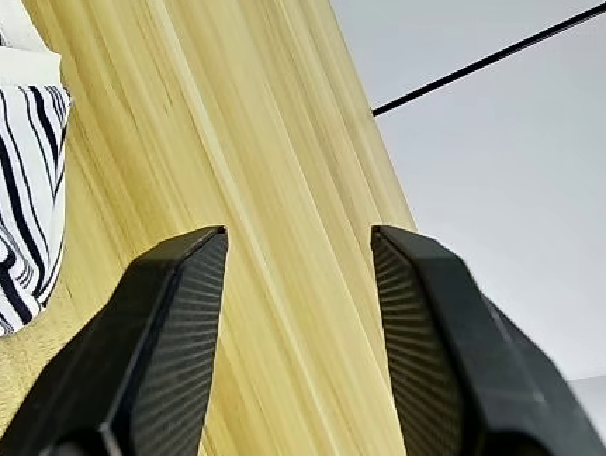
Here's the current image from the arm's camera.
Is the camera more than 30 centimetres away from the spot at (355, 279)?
Yes.
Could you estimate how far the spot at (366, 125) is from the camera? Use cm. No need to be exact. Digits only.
71
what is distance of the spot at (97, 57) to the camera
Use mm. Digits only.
236
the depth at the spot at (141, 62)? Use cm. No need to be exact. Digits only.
26
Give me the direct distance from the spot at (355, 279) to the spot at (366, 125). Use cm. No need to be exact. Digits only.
35
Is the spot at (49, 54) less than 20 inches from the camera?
Yes.
